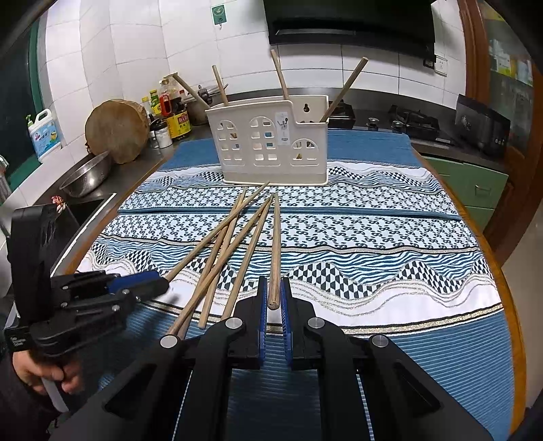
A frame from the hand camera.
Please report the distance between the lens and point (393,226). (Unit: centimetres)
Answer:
24.9cm
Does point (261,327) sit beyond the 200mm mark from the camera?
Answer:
no
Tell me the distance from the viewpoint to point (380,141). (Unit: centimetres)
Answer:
43.5cm
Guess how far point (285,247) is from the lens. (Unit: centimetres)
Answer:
25.1cm
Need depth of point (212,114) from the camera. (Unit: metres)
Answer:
0.288m
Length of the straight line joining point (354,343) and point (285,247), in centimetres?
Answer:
18.1cm
